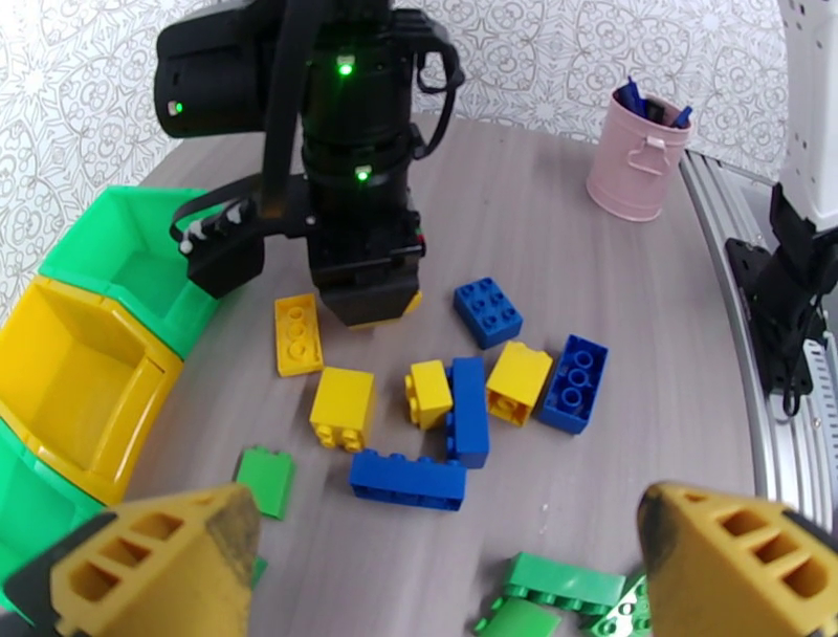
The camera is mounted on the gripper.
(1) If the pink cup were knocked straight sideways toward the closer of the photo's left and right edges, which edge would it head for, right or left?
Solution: right
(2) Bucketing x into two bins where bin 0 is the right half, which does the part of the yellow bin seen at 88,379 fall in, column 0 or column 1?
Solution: column 1
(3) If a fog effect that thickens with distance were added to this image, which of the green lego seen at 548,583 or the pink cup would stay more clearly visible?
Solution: the green lego
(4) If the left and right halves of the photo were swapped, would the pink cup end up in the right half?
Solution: no
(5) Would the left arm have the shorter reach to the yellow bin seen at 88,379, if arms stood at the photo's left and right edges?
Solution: yes
